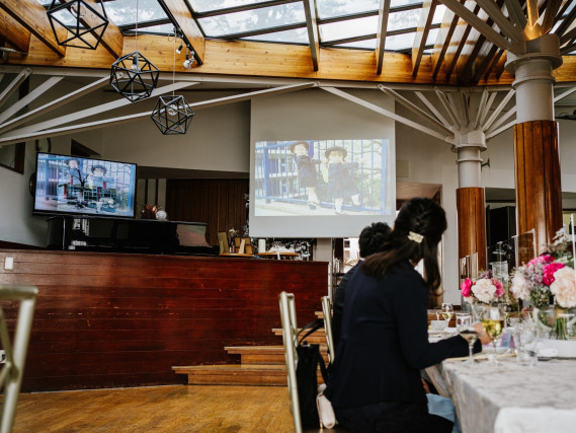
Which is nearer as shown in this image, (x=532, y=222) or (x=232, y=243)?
(x=532, y=222)

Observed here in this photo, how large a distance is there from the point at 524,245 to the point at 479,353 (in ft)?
9.11

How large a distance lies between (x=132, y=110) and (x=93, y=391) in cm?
603

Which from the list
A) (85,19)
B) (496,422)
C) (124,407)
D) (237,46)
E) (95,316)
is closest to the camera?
(496,422)

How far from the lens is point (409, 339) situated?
182 cm

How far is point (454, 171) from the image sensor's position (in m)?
11.4

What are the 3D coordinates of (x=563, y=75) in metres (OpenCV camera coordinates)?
(4.38, -2.24, 9.19)

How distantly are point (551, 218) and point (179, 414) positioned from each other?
12.7 ft

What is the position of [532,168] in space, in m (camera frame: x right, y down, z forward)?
(2.42, -0.47, 5.71)

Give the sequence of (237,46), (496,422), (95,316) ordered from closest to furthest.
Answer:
(496,422)
(95,316)
(237,46)

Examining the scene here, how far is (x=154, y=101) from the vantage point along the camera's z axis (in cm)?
1064

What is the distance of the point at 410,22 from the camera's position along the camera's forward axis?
8624 millimetres

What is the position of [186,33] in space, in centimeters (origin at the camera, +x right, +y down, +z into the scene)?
(-136, -245, 787)

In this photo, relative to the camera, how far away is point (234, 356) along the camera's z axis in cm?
661

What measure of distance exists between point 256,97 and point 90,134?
308cm

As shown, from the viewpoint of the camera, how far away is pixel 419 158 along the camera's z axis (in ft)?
37.3

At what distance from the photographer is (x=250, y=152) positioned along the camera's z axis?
10.3 metres

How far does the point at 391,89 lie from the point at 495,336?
771 cm

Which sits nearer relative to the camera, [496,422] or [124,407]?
[496,422]

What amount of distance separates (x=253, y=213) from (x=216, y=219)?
1.98m

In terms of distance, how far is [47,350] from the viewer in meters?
5.86

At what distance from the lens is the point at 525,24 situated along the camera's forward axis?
576cm

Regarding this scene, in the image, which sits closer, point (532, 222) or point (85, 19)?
point (532, 222)
